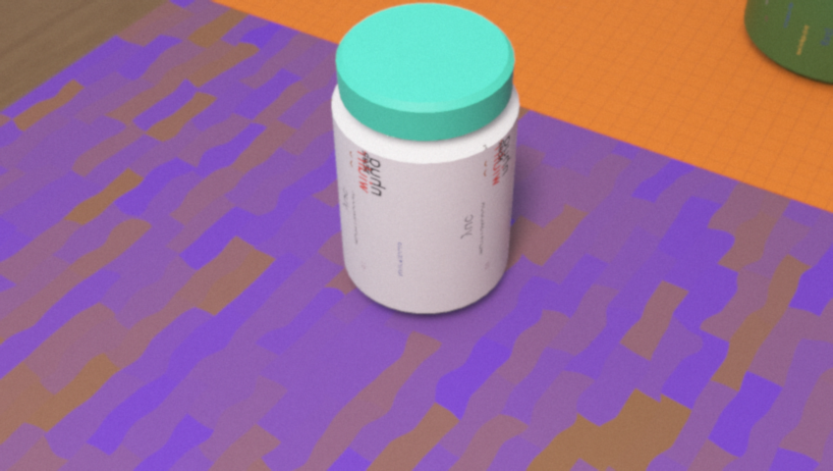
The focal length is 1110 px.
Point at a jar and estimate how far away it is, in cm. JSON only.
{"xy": [425, 155], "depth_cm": 34.0}
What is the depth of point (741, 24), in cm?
52.0
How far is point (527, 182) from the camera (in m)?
0.45
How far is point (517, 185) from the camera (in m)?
0.45
